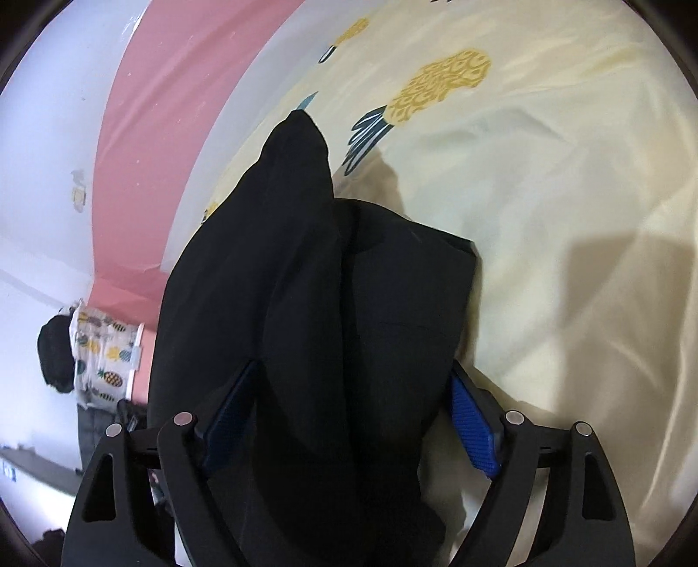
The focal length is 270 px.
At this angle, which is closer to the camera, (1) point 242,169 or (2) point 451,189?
(2) point 451,189

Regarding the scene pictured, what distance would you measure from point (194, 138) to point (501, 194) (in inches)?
38.12

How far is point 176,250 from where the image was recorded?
1.11m

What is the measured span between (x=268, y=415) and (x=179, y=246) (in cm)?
128.3

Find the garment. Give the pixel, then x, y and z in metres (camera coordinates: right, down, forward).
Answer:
(297, 262), at (-0.023, -0.014, 0.121)

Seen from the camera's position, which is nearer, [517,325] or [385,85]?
[517,325]

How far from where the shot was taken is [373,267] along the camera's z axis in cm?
12.2

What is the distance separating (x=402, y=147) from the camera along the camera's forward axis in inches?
7.24

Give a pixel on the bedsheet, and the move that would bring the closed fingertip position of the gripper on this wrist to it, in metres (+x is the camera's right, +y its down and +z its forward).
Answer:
[567,218], offset (0.091, -0.067, -0.048)

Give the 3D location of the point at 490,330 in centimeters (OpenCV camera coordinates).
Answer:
(5.9, 1.6, 9.8)

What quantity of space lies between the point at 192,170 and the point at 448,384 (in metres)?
1.05

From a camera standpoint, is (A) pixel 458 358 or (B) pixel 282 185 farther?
(B) pixel 282 185

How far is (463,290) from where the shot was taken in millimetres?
109

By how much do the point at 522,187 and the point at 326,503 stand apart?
160mm

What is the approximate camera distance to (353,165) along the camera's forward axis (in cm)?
23.5

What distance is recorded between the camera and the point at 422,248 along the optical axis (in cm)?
12.0

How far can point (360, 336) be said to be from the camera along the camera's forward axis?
4.31 inches

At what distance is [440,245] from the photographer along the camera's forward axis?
0.12 m

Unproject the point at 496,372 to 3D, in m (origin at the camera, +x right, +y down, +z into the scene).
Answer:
(0.058, 0.031, 0.089)
